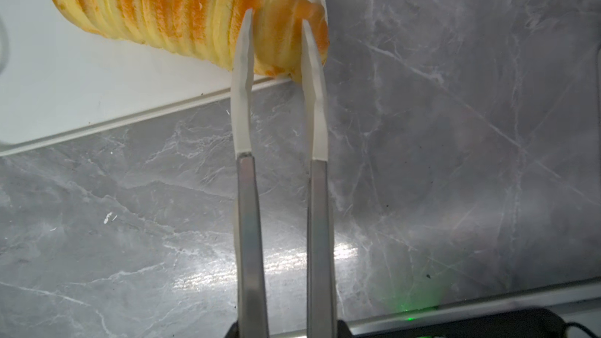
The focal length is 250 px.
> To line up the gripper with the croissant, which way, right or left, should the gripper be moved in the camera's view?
left
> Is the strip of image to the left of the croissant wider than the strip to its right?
no
